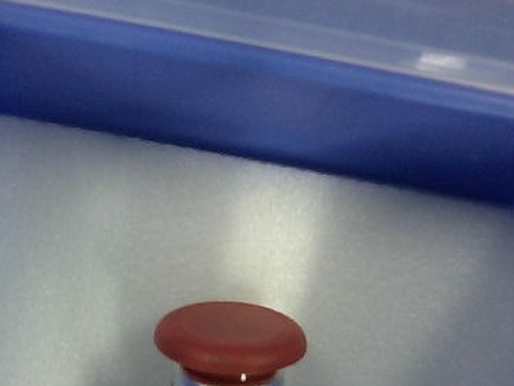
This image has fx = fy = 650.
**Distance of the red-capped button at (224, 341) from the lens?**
It's roughly 16.1cm from the lens.

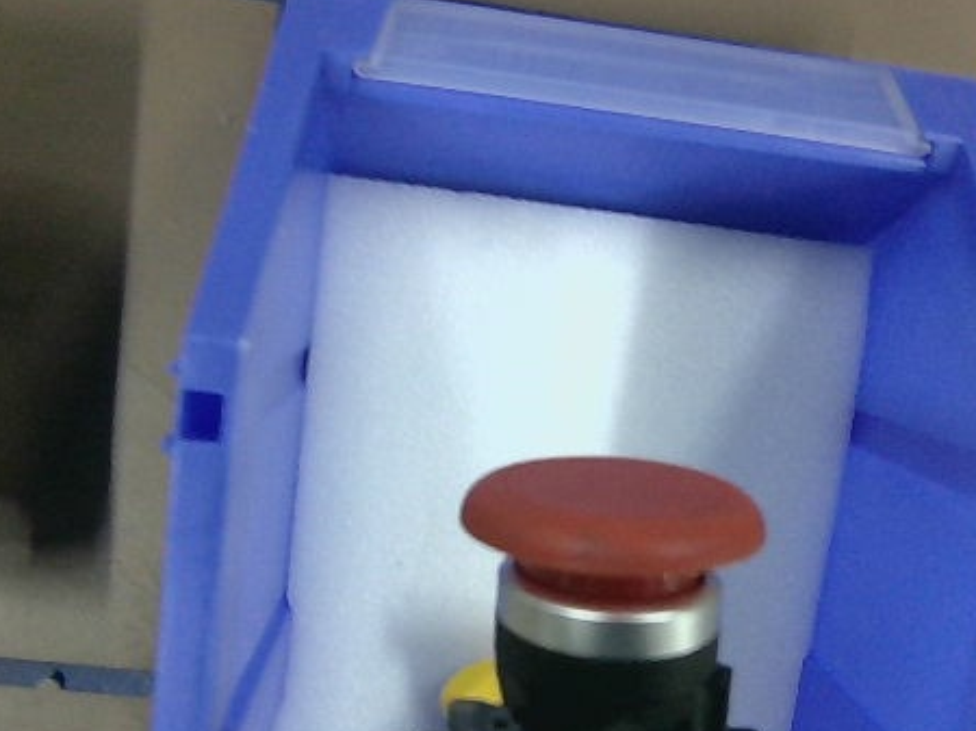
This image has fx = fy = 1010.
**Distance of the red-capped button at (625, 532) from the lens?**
It's roughly 13.2cm from the lens.

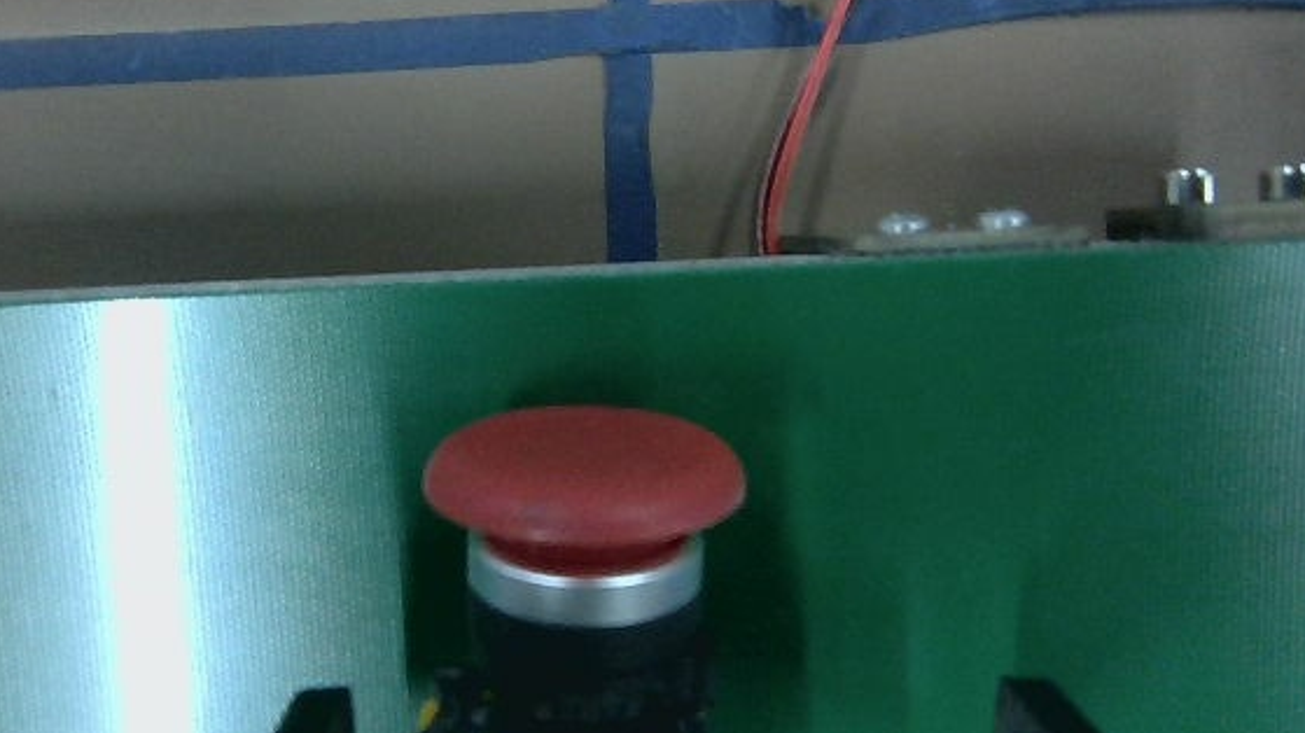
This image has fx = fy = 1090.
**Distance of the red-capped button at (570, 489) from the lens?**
It's roughly 13.5cm from the lens.

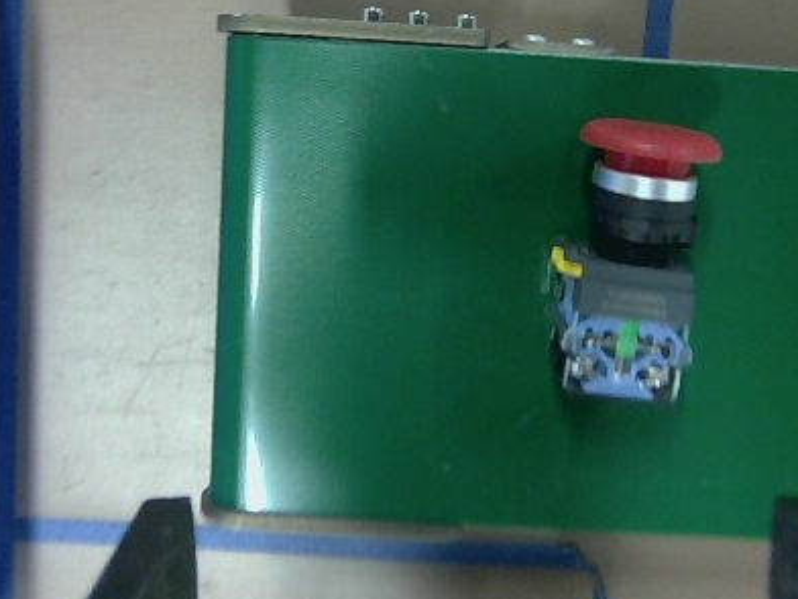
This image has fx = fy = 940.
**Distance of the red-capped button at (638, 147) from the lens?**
It's roughly 27.5cm from the lens.

